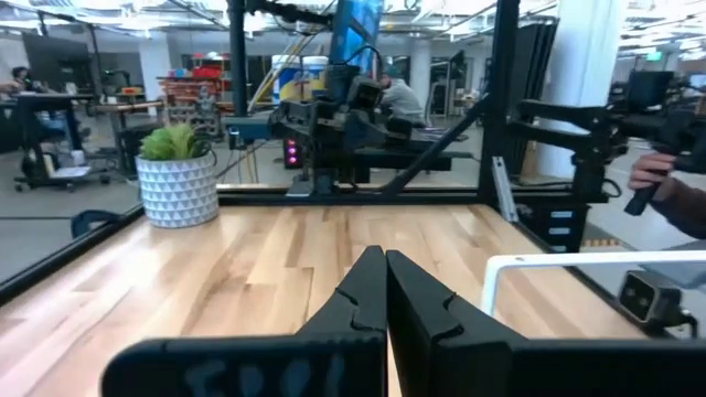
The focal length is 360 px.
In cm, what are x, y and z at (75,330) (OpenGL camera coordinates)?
(-29.8, -13.6, -37.5)

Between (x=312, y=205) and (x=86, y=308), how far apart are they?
37.4 cm

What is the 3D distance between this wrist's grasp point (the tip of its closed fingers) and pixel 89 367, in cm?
36.0

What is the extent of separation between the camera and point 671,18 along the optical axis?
144.98 inches

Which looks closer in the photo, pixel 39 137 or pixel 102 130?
pixel 39 137

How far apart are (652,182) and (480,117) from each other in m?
0.324

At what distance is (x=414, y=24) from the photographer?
387.9cm

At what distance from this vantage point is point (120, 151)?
12.517ft

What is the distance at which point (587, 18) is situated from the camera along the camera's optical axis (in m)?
3.411

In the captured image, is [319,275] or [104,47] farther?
[104,47]

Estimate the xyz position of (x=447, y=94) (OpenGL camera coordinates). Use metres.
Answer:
(1.009, 1.191, -3.949)

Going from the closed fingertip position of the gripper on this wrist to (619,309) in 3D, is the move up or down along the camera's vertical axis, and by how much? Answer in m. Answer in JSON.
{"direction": "down", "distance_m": 0.098}

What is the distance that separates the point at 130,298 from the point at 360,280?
17.68 inches

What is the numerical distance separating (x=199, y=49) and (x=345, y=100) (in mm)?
4444

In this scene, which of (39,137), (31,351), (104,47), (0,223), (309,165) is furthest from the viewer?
(104,47)

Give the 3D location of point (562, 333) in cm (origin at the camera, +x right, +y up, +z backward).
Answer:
(19.7, -12.6, -33.8)

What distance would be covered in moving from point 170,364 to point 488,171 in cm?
79.5

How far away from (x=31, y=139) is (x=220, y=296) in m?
4.519

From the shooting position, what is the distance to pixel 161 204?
63.8 centimetres

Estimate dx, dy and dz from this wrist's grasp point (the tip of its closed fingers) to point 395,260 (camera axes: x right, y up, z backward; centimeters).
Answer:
(0.1, 0.3, 1.3)

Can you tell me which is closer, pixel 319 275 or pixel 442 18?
pixel 319 275

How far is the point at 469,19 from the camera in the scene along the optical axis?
3811 mm

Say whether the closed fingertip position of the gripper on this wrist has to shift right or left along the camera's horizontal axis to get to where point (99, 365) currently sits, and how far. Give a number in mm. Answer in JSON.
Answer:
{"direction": "left", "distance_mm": 247}

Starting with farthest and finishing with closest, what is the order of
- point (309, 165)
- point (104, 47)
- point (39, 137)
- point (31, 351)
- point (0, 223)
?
point (104, 47)
point (39, 137)
point (0, 223)
point (309, 165)
point (31, 351)

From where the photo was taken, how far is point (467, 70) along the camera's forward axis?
391.7 cm

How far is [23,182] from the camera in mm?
3820

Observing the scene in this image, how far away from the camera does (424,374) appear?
0.067 m
